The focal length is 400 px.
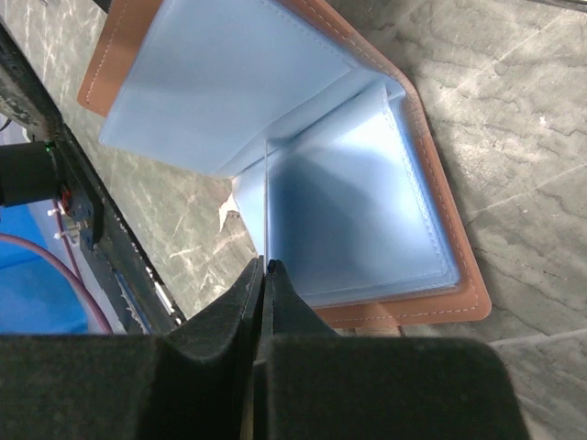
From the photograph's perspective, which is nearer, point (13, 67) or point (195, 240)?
point (13, 67)

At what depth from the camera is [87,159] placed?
385mm

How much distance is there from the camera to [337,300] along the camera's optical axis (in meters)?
0.154

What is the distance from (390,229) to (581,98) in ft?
0.199

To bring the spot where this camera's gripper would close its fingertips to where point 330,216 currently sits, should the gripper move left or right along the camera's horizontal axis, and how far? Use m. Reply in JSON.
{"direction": "right", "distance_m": 0.023}

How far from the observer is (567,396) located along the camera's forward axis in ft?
0.381

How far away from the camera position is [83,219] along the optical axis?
15.50 inches

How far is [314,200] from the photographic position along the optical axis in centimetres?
15.0

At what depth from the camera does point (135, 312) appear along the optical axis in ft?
1.195

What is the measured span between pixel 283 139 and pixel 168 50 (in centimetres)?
5.2

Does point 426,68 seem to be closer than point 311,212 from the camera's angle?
Yes

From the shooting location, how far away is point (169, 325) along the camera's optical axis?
1.066 feet

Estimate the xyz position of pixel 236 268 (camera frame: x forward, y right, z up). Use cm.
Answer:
(22.9, -3.3, -2.8)

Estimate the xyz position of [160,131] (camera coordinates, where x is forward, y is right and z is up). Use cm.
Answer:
(15.1, -5.1, 3.4)

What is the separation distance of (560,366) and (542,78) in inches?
3.15

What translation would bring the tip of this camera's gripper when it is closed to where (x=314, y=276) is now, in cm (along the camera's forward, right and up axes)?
(0.8, 1.8, -0.4)

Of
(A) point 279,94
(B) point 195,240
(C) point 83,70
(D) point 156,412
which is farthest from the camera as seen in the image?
(C) point 83,70

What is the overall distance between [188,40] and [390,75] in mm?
62

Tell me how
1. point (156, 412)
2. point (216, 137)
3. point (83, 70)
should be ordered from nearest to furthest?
1. point (156, 412)
2. point (216, 137)
3. point (83, 70)

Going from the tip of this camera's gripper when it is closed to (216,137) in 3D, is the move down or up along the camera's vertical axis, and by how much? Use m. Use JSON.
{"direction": "up", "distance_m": 0.050}

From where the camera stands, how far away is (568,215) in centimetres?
10.5

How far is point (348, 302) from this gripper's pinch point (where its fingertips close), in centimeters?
3.3

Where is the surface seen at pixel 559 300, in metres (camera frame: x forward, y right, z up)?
(0.111, 0.074, -0.022)

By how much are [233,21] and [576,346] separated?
131mm

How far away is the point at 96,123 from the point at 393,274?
12.05 inches

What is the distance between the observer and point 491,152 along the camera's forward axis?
0.115 meters

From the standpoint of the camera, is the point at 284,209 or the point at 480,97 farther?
the point at 284,209
